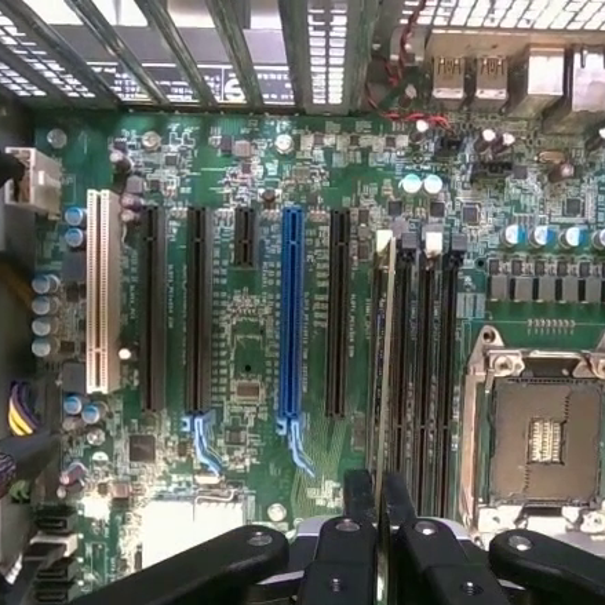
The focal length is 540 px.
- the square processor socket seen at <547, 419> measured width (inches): 1.9
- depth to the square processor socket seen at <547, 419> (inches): 9.5
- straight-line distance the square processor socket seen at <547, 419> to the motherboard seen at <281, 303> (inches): 5.1
